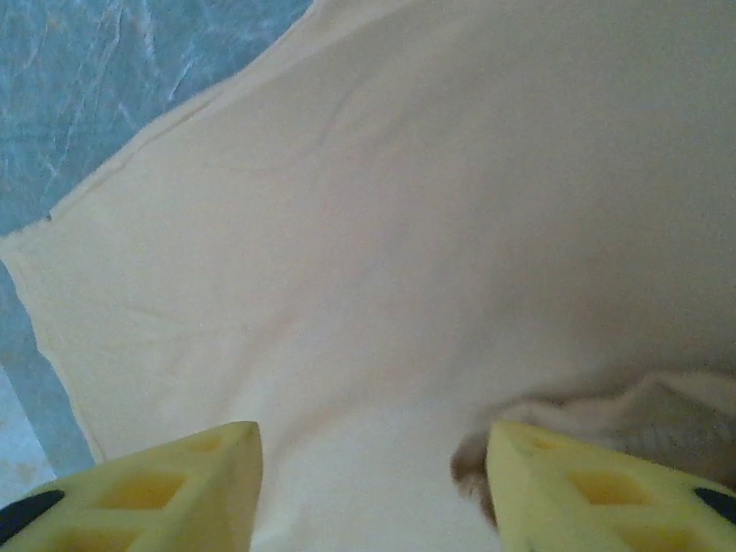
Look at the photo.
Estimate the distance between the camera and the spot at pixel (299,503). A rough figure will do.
About 21 centimeters

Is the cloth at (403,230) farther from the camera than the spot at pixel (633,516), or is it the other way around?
The cloth at (403,230)

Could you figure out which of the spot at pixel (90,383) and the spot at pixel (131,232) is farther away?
The spot at pixel (90,383)

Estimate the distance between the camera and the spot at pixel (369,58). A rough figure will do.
About 11 centimeters

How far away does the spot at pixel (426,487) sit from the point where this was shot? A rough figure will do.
About 15 centimeters

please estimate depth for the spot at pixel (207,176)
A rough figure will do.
About 17 centimeters

